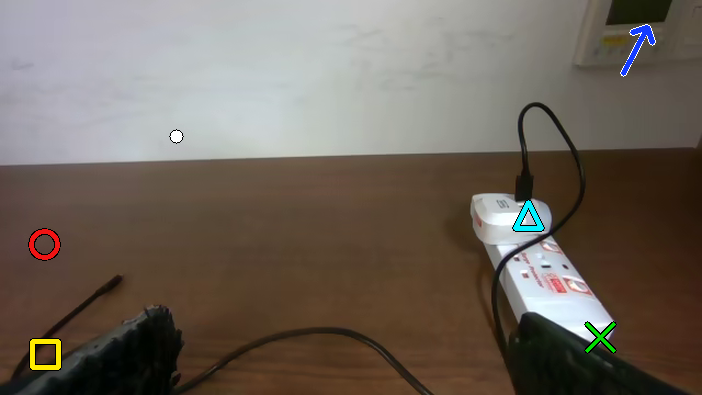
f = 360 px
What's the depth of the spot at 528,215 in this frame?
It's roughly 34.2 centimeters from the lens.
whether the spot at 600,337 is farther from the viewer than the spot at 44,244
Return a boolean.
false
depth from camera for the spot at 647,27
It's about 50.3 centimeters away.
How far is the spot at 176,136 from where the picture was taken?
Around 62.0 centimeters.
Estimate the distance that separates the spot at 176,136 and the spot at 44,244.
Best guess: 25.9 centimeters.
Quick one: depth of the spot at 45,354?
I'd say 29.2 centimeters.
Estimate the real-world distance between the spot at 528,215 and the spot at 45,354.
Estimated: 44.2 centimeters.
